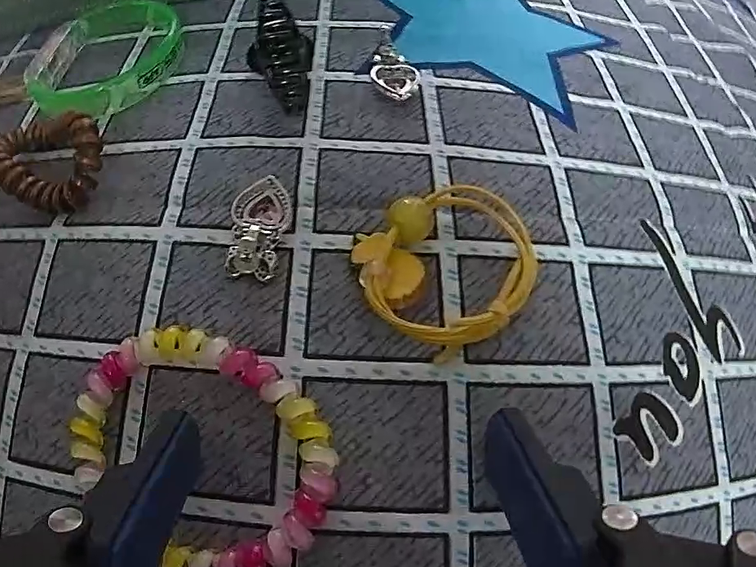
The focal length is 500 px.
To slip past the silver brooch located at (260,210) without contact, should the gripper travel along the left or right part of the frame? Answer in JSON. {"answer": "right"}
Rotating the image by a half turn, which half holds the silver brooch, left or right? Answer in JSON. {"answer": "right"}
